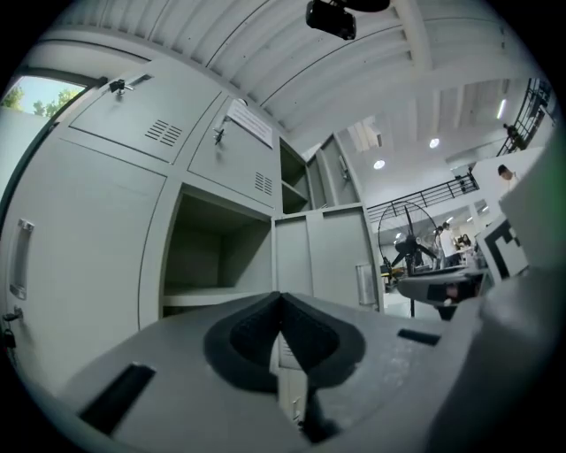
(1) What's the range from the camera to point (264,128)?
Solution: Roughly 490 mm from the viewpoint.
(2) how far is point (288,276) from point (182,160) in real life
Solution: It comes to 358 mm.
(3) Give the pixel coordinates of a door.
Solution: (323,256)
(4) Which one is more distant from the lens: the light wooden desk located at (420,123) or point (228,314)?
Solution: This image doesn't seem to have a light wooden desk in it.
